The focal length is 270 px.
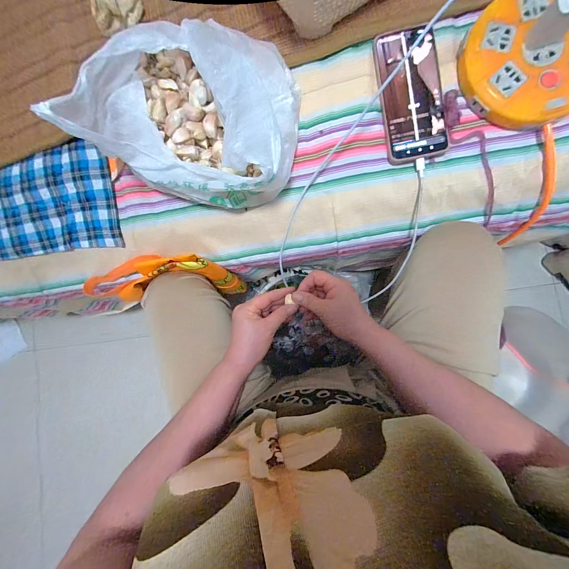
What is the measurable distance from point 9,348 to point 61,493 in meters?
0.569

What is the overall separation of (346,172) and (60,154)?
418 millimetres

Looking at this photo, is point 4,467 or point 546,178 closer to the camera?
point 546,178

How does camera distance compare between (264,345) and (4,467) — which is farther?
(4,467)

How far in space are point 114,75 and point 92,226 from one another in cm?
20.6

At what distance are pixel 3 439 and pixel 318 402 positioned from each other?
1.372 meters

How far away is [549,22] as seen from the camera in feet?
1.054

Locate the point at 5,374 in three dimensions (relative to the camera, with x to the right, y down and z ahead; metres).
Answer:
(-1.033, 0.332, 1.003)

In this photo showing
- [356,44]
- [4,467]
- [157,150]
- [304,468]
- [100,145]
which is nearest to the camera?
[304,468]

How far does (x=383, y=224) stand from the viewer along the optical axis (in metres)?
0.415

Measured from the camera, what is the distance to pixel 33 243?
42.9cm

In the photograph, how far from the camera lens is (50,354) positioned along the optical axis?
995 mm

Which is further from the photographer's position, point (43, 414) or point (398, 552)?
point (43, 414)

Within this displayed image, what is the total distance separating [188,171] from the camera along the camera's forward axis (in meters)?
0.321

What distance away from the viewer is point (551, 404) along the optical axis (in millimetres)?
788

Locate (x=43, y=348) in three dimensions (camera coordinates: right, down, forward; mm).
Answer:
(-874, 234, 983)

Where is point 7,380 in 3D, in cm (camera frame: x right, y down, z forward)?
(-103.1, 35.8, 100.9)

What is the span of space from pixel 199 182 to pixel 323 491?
0.324 metres

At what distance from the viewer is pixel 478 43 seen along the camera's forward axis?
1.100 feet

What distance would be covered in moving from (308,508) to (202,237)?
0.352 m

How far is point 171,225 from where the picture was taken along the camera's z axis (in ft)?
1.350

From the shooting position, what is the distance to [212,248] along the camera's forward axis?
42.4 centimetres

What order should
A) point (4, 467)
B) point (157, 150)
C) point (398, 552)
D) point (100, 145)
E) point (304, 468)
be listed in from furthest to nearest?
1. point (4, 467)
2. point (157, 150)
3. point (100, 145)
4. point (304, 468)
5. point (398, 552)
